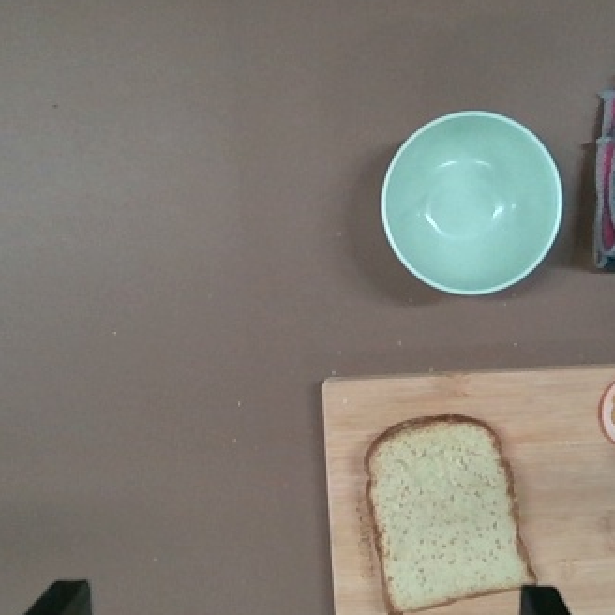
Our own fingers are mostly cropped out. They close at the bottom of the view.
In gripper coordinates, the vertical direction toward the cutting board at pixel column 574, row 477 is down.
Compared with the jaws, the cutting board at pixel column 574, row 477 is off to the right.
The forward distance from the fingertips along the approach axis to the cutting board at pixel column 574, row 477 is 371 millimetres.
